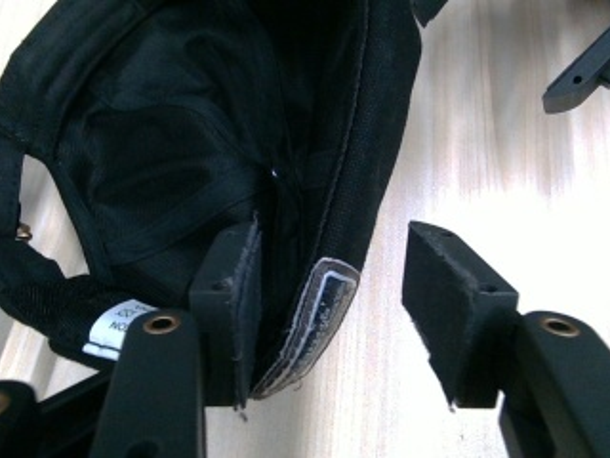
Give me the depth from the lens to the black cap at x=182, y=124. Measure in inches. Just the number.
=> 7.9
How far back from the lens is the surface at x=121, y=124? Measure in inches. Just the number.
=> 8.2
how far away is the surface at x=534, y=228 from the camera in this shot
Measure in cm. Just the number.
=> 19.6
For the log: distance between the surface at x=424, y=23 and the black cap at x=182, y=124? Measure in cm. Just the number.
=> 13.2
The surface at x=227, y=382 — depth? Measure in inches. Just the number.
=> 2.9
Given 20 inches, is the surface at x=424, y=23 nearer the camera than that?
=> Yes
